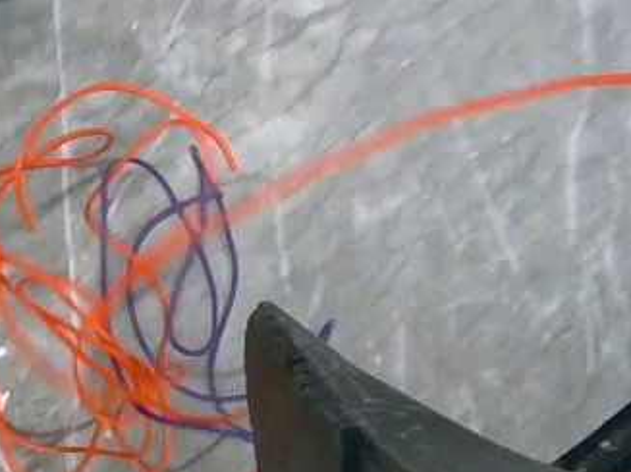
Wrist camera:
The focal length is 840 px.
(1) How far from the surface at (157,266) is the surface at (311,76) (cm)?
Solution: 8.8 centimeters
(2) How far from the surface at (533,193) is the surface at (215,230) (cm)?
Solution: 14.5 centimeters
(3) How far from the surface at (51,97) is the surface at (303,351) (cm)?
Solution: 15.7 centimeters
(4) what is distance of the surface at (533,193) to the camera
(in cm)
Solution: 36.0 centimeters
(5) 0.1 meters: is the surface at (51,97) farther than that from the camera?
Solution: Yes
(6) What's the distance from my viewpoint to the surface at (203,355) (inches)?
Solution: 10.8 inches
